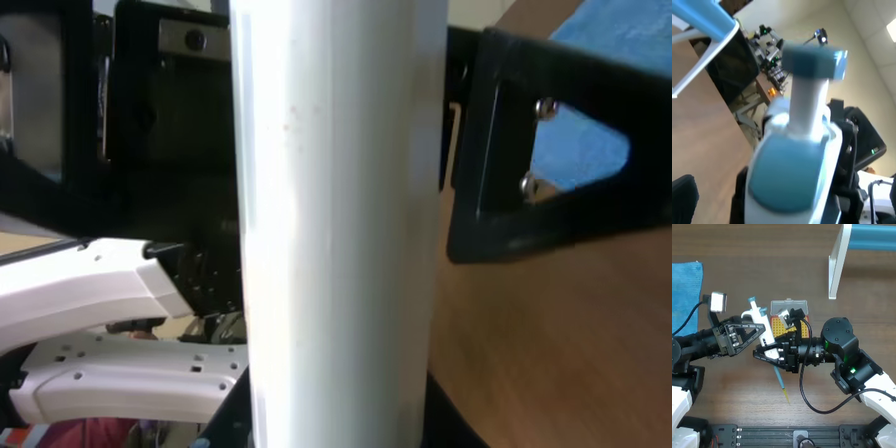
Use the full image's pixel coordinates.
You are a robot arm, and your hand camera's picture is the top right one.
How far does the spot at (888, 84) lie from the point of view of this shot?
175.0 in

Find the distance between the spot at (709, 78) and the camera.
37.2 in

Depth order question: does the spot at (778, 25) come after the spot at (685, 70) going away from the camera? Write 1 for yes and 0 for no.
1

